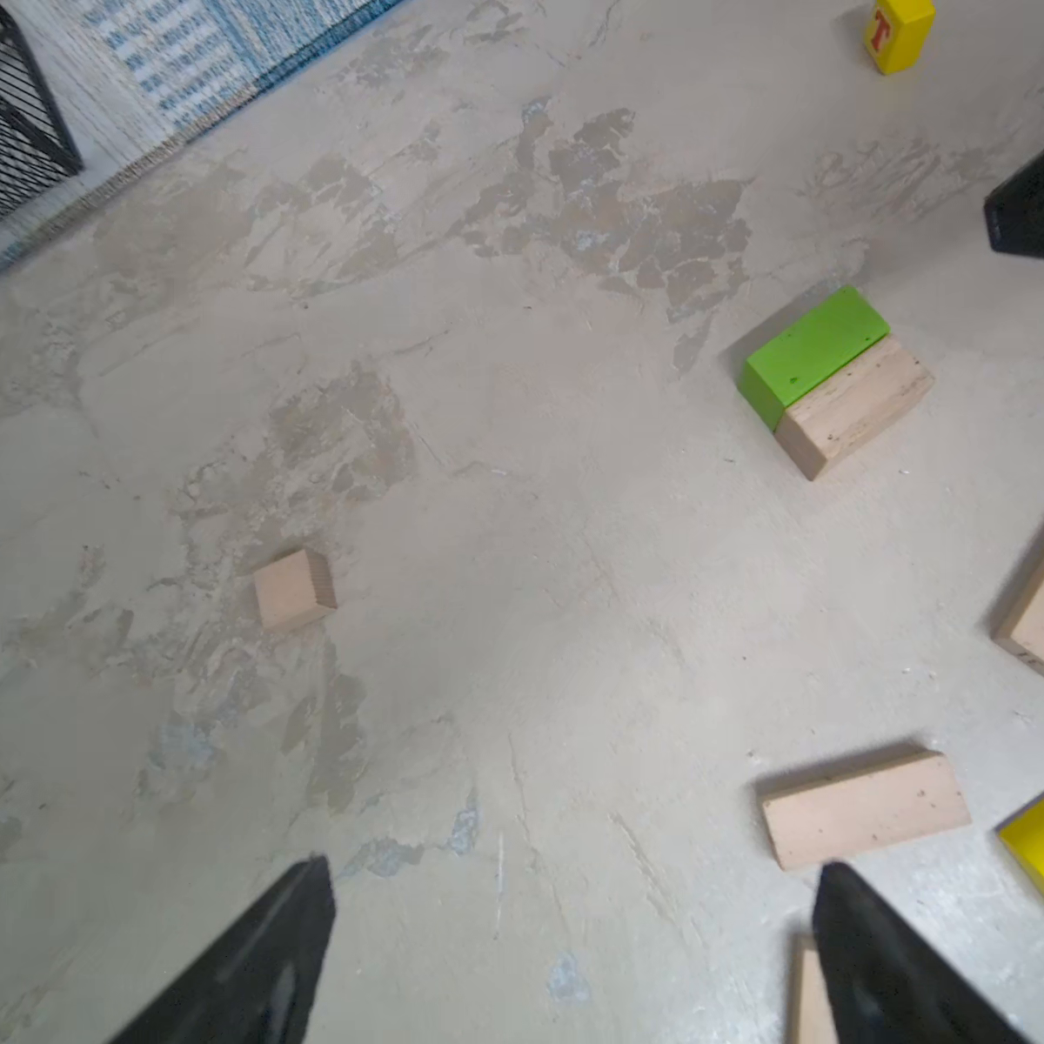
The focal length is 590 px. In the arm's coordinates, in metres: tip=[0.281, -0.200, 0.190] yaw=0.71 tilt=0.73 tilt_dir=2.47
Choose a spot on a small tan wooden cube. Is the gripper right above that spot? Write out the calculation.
Small tan wooden cube: at (295, 581)
Where the gripper would land: (633, 724)
Offset right in the picture: about -0.163 m
Offset up in the picture: about 0.062 m
Picture right, in the arm's axes = (cos(yaw), sin(yaw)) = (cos(0.71), sin(0.71)) = (0.758, 0.652)
Picture up, in the arm's axes = (-sin(yaw), cos(yaw)) = (-0.652, 0.758)
Move = offset right * picture right + offset up * picture up = -0.163 * (0.758, 0.652) + 0.062 * (-0.652, 0.758) = (-0.164, -0.059) m
Goal = tip + move = (0.281, -0.200) + (-0.164, -0.059) = (0.117, -0.259) m
Length of the move = sqrt((-0.164)^2 + (-0.059)^2) = 0.174 m
Lined up (within 0.02 m)? 0.174 >= 0.02, so no
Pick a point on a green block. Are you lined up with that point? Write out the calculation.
Green block: at (840, 328)
Where the gripper would land: (633, 724)
Offset right in the picture: about 0.102 m
Offset up in the picture: about 0.165 m
Picture right, in the arm's axes = (cos(yaw), sin(yaw)) = (cos(0.71), sin(0.71)) = (0.758, 0.652)
Picture up, in the arm's axes = (-sin(yaw), cos(yaw)) = (-0.652, 0.758)
Move = offset right * picture right + offset up * picture up = 0.102 * (0.758, 0.652) + 0.165 * (-0.652, 0.758) = (-0.030, 0.192) m
Goal = tip + move = (0.281, -0.200) + (-0.030, 0.192) = (0.251, -0.008) m
Length of the move = sqrt((-0.030)^2 + 0.192^2) = 0.194 m
Lined up (within 0.02 m)? 0.194 >= 0.02, so no
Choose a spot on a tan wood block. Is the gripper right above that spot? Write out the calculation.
Tan wood block: at (893, 802)
Where the gripper would land: (633, 724)
Offset right in the picture: about 0.103 m
Offset up in the picture: about -0.025 m
Picture right, in the arm's axes = (cos(yaw), sin(yaw)) = (cos(0.71), sin(0.71)) = (0.758, 0.652)
Picture up, in the arm's axes = (-sin(yaw), cos(yaw)) = (-0.652, 0.758)
Move = offset right * picture right + offset up * picture up = 0.103 * (0.758, 0.652) + (-0.025) * (-0.652, 0.758) = (0.094, 0.048) m
Goal = tip + move = (0.281, -0.200) + (0.094, 0.048) = (0.375, -0.152) m
Length of the move = sqrt(0.094^2 + 0.048^2) = 0.106 m
Lined up (within 0.02 m)? 0.106 >= 0.02, so no
